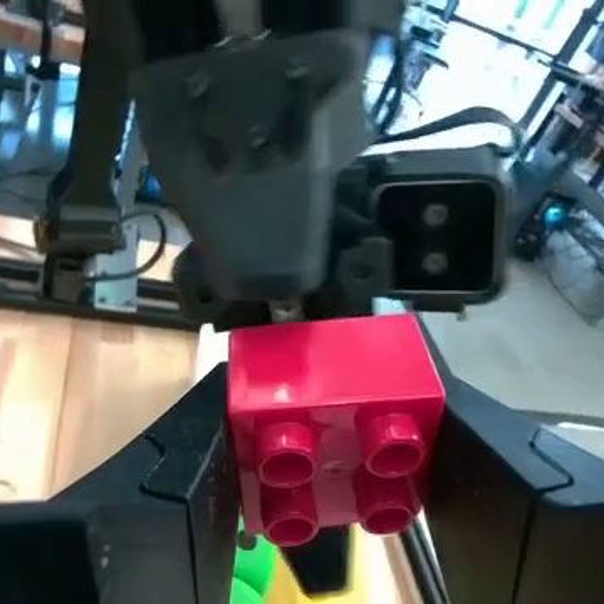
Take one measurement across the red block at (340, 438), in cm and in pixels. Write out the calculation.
Physical size ≈ 3.6 cm
Edge pixels: (325, 320), (352, 525)
Size in the image = √((352 - 325)² + (525 - 320)²) = 207 px
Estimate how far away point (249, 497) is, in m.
0.090
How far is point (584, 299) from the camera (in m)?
3.149
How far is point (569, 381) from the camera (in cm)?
251.4
